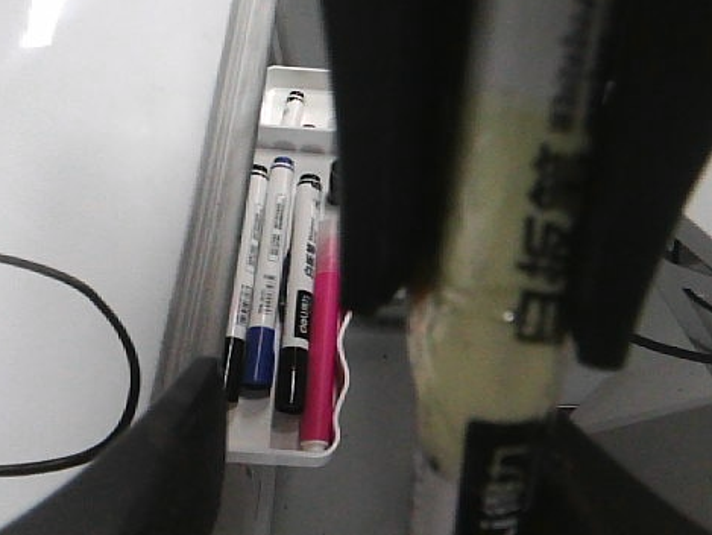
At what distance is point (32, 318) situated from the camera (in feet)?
0.648

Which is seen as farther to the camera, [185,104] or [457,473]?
[185,104]

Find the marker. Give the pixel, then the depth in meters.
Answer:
(530, 169), 0.074 meters

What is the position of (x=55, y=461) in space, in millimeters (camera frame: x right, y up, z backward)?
(-74, -47, -191)

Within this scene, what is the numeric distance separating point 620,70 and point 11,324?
17.0cm

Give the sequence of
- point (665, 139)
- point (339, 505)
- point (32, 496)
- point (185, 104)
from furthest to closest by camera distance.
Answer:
point (339, 505) → point (185, 104) → point (32, 496) → point (665, 139)

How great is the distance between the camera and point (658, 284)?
49.0 cm

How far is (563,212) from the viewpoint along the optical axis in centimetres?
7.6

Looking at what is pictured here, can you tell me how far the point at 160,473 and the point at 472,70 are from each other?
0.053 m

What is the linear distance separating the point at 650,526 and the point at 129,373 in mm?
165

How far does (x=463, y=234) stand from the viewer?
80 millimetres

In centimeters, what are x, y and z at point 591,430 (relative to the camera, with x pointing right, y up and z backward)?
(23.6, -16.2, -77.6)

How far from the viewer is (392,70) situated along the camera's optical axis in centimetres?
7.3

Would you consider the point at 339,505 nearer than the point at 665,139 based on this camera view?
No

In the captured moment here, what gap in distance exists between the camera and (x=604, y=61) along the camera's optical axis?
7.0 cm

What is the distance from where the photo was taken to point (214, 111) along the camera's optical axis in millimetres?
274

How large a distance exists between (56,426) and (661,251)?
0.536 ft

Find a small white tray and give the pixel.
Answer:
(281, 449)

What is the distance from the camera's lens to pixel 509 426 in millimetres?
85
